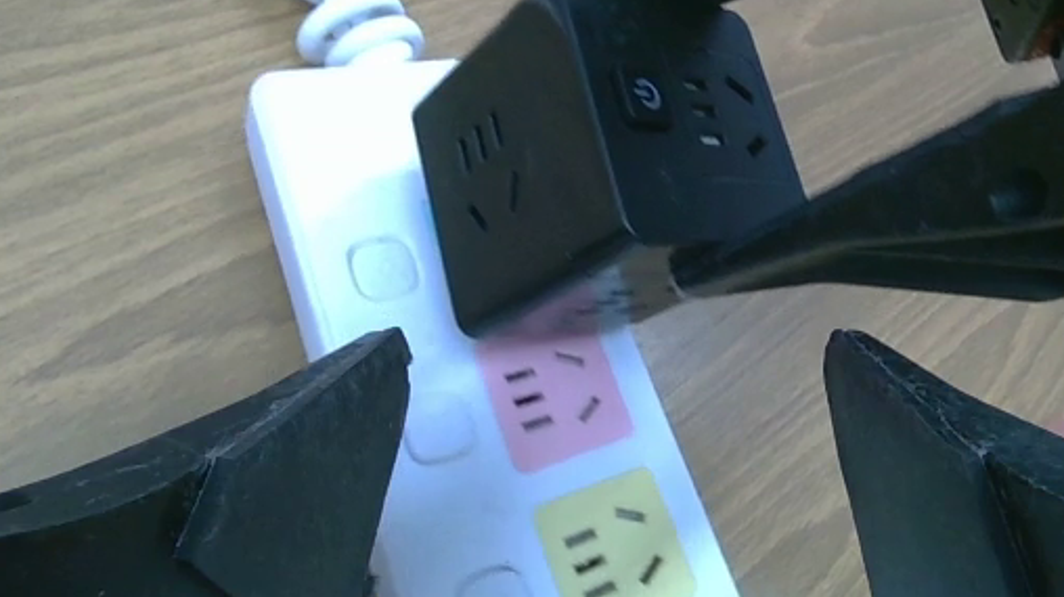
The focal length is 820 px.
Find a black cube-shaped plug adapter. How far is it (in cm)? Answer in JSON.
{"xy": [604, 139], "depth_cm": 14.1}
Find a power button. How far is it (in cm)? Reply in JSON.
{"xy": [646, 103], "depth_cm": 15.0}
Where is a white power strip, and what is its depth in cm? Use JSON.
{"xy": [556, 591], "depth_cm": 17.7}
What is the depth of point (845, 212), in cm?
13.1
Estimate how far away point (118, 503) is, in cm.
7.3
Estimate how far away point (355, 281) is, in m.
0.194
